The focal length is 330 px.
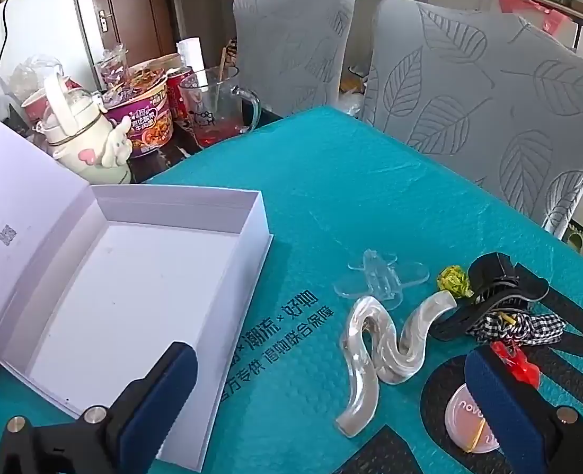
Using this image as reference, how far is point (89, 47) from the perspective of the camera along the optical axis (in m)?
0.712

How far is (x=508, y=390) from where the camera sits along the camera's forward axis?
65 millimetres

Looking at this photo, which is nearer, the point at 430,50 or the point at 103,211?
the point at 103,211

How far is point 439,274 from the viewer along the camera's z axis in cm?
24.7

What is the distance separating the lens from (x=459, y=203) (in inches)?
12.35

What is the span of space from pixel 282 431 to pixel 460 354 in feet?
0.473

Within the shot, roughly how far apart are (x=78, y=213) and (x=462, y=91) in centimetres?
55.2

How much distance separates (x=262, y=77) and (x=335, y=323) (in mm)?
768

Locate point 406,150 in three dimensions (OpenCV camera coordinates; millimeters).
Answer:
(140, -108, 376)

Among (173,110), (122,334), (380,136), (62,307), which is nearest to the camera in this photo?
(122,334)

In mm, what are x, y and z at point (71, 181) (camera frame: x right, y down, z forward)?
(-256, -65, 310)

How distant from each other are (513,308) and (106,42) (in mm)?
4042

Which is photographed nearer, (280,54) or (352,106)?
(280,54)

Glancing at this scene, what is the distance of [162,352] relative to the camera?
0.241 meters

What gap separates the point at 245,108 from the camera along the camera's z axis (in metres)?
0.431

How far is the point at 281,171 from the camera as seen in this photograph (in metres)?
0.379

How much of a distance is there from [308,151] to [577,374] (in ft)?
1.247

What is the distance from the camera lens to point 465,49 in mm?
400

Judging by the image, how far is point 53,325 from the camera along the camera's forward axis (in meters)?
0.264

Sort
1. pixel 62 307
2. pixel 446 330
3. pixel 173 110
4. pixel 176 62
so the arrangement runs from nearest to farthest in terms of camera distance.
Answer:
1. pixel 446 330
2. pixel 62 307
3. pixel 173 110
4. pixel 176 62

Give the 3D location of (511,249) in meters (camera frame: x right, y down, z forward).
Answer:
(0.215, 0.011, 0.267)

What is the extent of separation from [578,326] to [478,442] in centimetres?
15.3
